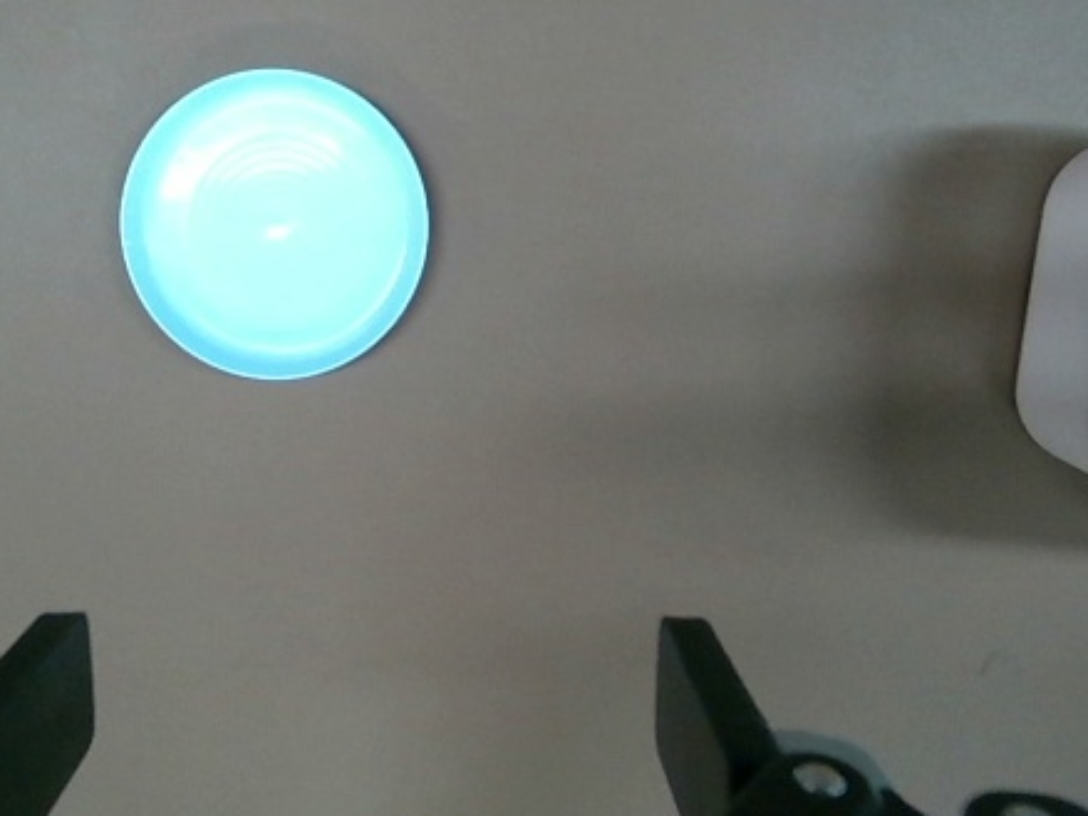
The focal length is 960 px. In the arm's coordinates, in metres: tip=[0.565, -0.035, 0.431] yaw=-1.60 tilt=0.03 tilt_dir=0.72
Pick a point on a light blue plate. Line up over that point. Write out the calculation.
Light blue plate: pixel (273, 197)
Going straight down, the gripper lands at: (431, 360)
Gap right in the image ≈ -0.094 m
Gap up in the image ≈ 0.103 m
Image right, in the arm's axes = (cos(yaw), sin(yaw)) = (cos(-1.60), sin(-1.60)) = (-0.029, -1.000)
Image up, in the arm's axes = (-sin(yaw), cos(yaw)) = (1.000, -0.029)
Move = gap right × image right + gap up × image up = -0.094 × (-0.029, -1.000) + 0.103 × (1.000, -0.029) = (0.106, 0.091) m
Target = tip + move = (0.565, -0.035) + (0.106, 0.091) = (0.671, 0.056) m
Distance to move = √(0.106² + 0.091²) = 0.140 m
Lined up to begin with (within 0.02 m)? 0.140 ≥ 0.02, so no
